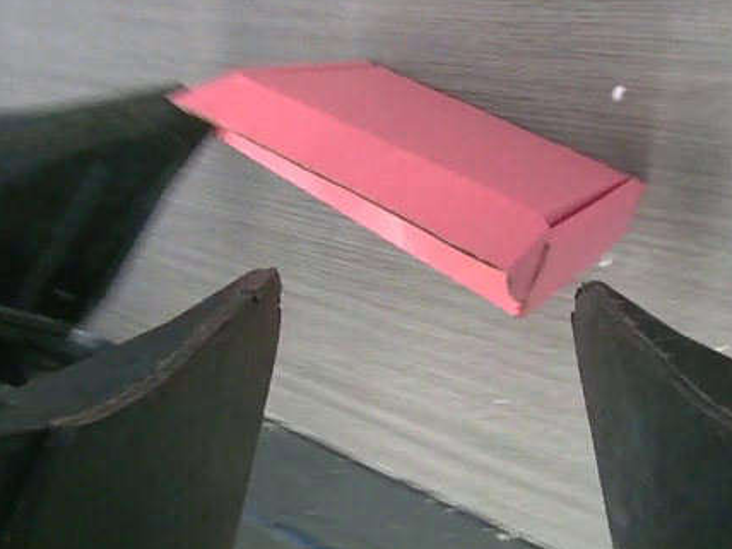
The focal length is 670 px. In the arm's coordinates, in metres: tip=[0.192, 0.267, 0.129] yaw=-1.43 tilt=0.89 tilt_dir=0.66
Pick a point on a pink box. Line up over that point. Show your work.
Pink box: at (486, 200)
Going straight down, the gripper lands at: (483, 270)
Error right in the image ≈ -0.007 m
Error up in the image ≈ 0.016 m
Image right, in the arm's axes = (cos(yaw), sin(yaw)) = (cos(-1.43), sin(-1.43)) = (0.140, -0.990)
Image up, in the arm's axes = (-sin(yaw), cos(yaw)) = (0.990, 0.140)
Move = error right × image right + error up × image up = -0.007 × (0.140, -0.990) + 0.016 × (0.990, 0.140) = (0.015, 0.009) m
Goal = tip + move = (0.192, 0.267) + (0.015, 0.009) = (0.207, 0.276) m
Length of the move = √(0.015² + 0.009²) = 0.017 m
Lined up before the move (within 0.02 m)? 0.017 < 0.02, so yes
